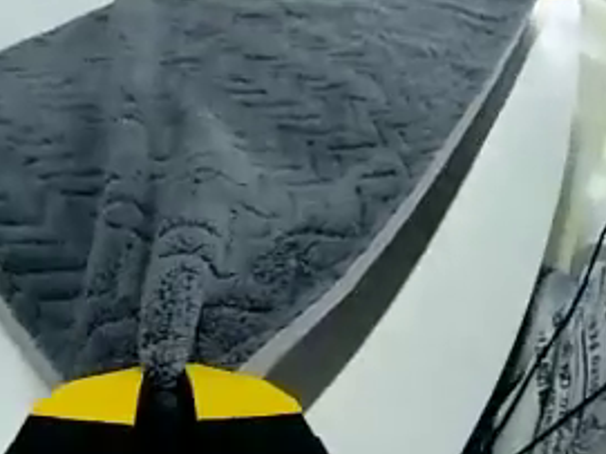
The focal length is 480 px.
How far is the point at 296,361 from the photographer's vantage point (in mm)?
179

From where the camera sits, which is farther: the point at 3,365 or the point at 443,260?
the point at 443,260

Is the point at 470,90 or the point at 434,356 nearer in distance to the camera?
the point at 434,356

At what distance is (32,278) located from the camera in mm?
159

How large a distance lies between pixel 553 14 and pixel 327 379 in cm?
61.1

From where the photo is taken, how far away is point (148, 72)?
27.2cm

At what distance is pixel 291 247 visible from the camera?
0.180 m

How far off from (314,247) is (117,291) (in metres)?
0.075

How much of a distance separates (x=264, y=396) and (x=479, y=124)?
270 millimetres

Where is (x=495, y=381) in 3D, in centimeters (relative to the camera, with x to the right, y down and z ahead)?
(8.6, 6.8, 18.6)

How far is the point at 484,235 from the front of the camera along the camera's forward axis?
24.2 cm

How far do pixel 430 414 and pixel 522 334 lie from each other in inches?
2.63

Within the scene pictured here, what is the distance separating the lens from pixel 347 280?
0.176m

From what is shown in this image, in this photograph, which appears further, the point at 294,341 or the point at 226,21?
the point at 226,21

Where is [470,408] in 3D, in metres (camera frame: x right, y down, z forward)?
(0.072, 0.075, 0.176)

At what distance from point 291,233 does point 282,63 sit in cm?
15.9

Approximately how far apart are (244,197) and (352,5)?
0.286 metres

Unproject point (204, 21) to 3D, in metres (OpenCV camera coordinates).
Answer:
(-0.074, -0.162, 0.341)

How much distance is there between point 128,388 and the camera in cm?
9.7

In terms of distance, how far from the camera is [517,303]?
215mm

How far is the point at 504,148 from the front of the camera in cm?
30.0

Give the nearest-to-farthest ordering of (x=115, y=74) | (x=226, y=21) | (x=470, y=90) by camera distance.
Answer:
(x=115, y=74) < (x=470, y=90) < (x=226, y=21)

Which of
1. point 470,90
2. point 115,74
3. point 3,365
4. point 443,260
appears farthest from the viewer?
point 470,90
